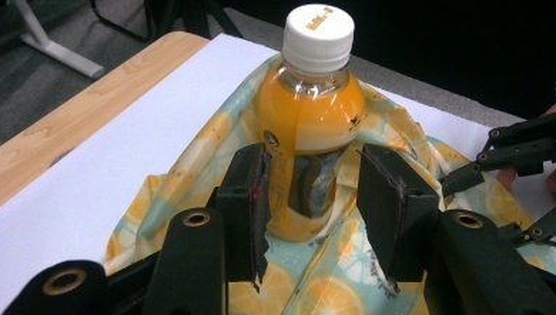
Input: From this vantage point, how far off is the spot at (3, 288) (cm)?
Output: Somewhere near 22.1 centimetres.
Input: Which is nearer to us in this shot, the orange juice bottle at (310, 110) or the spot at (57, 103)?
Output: The orange juice bottle at (310, 110), it seems.
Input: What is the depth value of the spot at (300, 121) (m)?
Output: Around 0.146 metres.
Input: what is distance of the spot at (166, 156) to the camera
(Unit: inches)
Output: Looks like 11.7 inches.
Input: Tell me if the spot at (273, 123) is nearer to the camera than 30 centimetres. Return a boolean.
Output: True
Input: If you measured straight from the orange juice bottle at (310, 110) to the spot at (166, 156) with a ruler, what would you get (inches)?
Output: My estimate is 7.7 inches.
